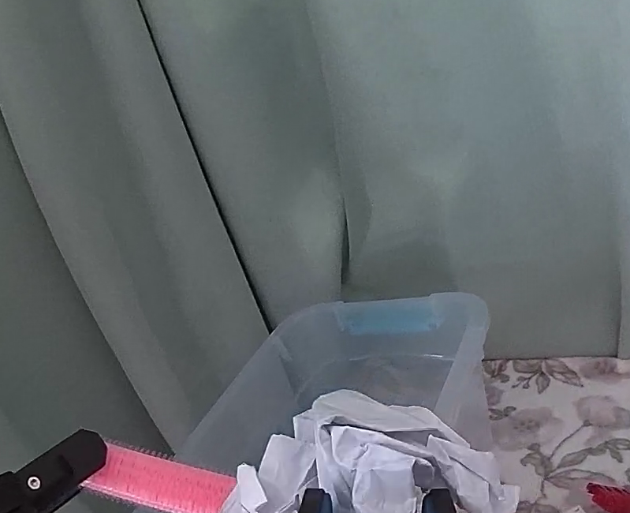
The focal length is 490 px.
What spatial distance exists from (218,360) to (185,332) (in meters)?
0.051

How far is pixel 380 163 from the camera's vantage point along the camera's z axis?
16.22 inches

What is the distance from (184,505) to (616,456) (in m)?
0.371

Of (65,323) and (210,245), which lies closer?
(65,323)

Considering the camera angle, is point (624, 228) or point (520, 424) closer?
point (624, 228)

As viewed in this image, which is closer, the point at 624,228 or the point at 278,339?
the point at 624,228

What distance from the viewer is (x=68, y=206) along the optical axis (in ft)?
1.203

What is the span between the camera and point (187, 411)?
44.0 cm

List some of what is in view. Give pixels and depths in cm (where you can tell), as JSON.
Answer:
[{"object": "green curtain", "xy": [282, 94], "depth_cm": 43.9}, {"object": "flowered bed sheet", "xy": [598, 387], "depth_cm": 42.9}, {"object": "clear plastic container", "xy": [464, 361]}]

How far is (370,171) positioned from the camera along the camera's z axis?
0.421 metres

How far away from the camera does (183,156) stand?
0.436 metres

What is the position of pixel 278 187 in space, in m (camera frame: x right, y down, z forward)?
(-0.036, -0.068, 0.470)

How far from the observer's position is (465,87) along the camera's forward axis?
0.353 metres

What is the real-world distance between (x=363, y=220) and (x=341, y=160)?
6.6 cm

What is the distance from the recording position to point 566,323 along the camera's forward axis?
0.448 m

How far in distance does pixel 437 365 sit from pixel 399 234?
0.128 m

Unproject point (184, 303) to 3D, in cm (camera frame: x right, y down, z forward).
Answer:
(-12.8, 4.2, 46.1)

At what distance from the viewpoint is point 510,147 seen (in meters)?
0.368
